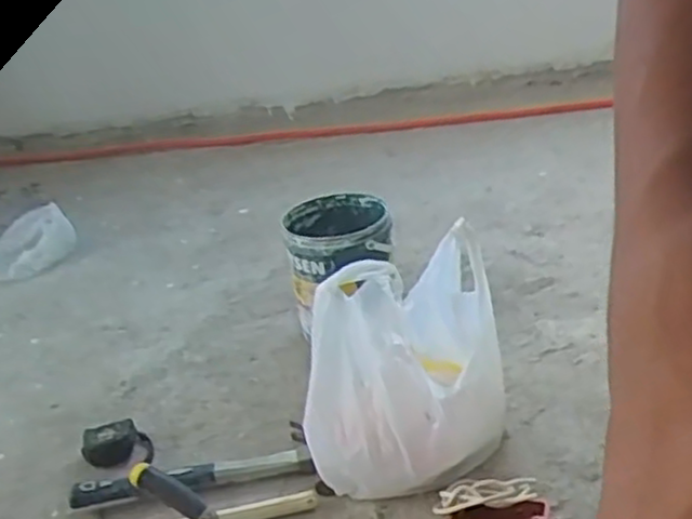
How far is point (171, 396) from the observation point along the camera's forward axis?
3.912ft

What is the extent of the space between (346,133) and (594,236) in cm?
86.4

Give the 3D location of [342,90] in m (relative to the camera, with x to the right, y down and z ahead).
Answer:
(-0.011, -0.487, 2.280)

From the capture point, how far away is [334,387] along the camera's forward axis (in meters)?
0.93

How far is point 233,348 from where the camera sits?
1.29m

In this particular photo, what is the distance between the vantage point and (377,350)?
0.89 metres

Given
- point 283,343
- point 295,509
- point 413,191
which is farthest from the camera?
point 413,191

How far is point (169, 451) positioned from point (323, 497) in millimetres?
233

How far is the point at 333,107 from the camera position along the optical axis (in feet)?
7.38

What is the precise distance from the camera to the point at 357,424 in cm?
91.9

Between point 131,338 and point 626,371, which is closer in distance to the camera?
point 626,371

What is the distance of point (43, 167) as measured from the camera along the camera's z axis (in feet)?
6.96

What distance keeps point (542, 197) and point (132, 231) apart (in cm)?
88.6

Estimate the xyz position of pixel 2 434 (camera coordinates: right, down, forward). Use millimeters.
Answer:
(-493, 251, 1148)

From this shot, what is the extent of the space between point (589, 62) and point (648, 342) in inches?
95.28

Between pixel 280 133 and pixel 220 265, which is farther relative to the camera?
pixel 280 133

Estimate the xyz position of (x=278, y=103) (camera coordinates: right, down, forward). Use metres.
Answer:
(-0.194, -0.450, 2.284)

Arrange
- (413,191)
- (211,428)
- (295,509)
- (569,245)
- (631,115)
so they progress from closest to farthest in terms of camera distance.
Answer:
(631,115), (295,509), (211,428), (569,245), (413,191)

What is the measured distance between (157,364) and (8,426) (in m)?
0.23

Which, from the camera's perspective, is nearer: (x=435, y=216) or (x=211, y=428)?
(x=211, y=428)

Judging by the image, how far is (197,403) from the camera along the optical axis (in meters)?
1.17

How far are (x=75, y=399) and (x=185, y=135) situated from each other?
3.697 feet

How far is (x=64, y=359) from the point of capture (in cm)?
133.3
